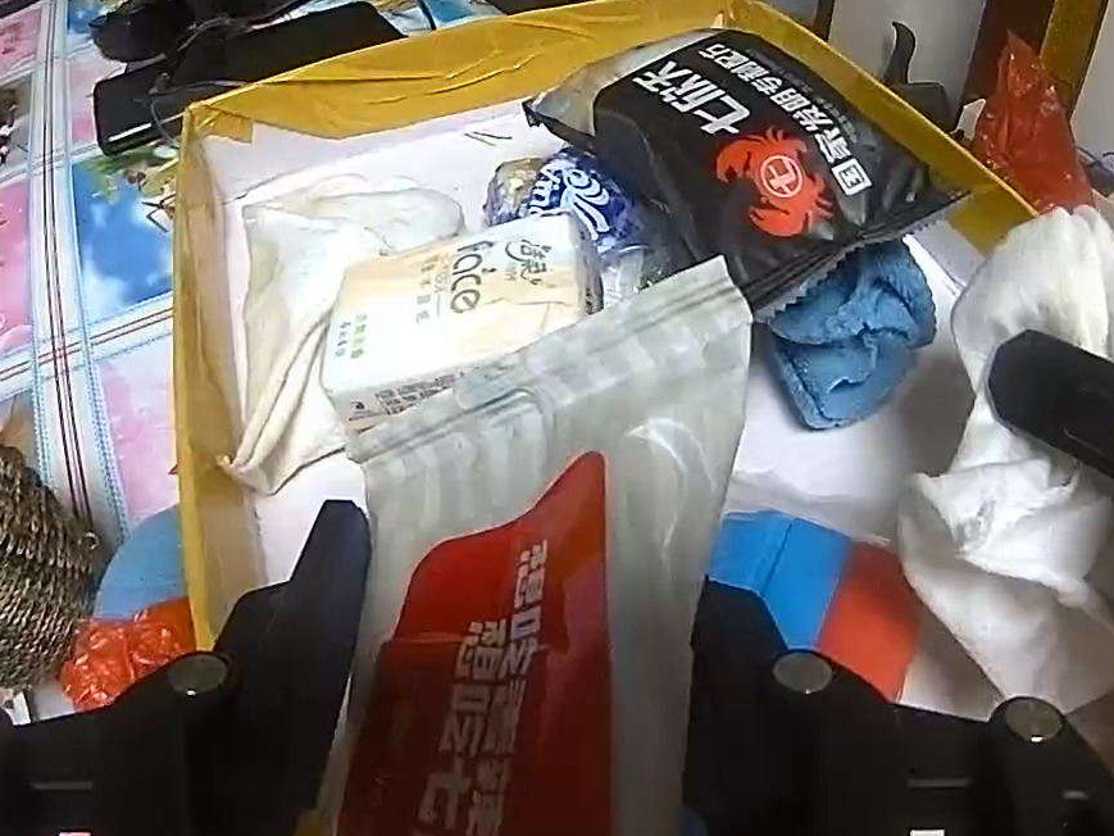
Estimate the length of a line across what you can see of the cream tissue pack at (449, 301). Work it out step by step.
True span ≈ 7.2 cm
Opposite edges: (321, 368), (584, 232)
Span in pixels = √((584 - 321)² + (368 - 232)²) = 296 px
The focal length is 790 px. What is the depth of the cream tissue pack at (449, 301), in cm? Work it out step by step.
Depth = focal length × true span / span in pixels = 790 × 7.2 / 296 = 19.2 cm
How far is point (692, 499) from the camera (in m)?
0.090
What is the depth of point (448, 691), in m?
0.097
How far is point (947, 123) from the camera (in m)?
1.159
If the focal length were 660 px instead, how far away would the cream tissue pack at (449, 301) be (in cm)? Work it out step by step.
Depth = focal length × true span / span in pixels = 660 × 7.2 / 296 = 16.1 cm
